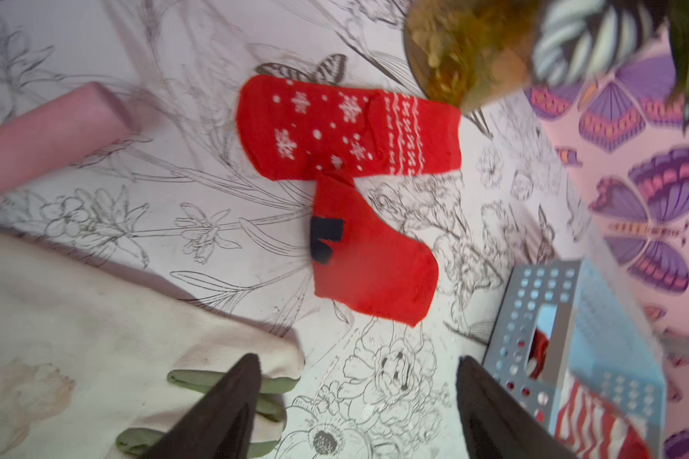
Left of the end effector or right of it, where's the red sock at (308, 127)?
left
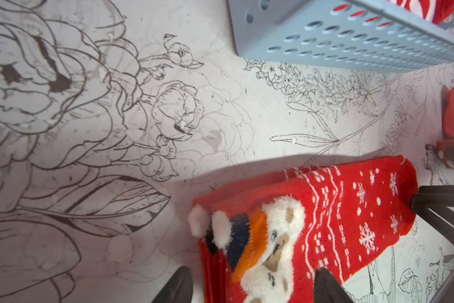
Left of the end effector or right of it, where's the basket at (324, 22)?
right
